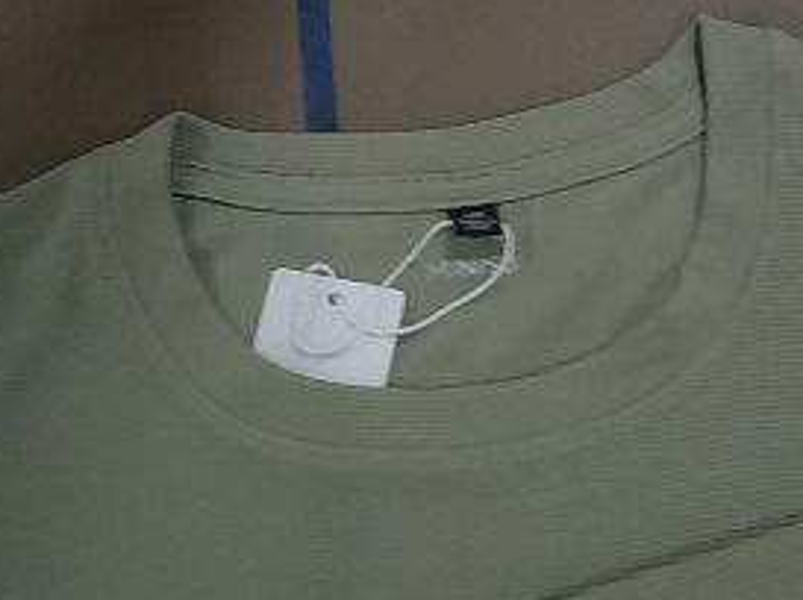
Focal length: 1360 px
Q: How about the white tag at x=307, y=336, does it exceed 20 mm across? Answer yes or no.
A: yes
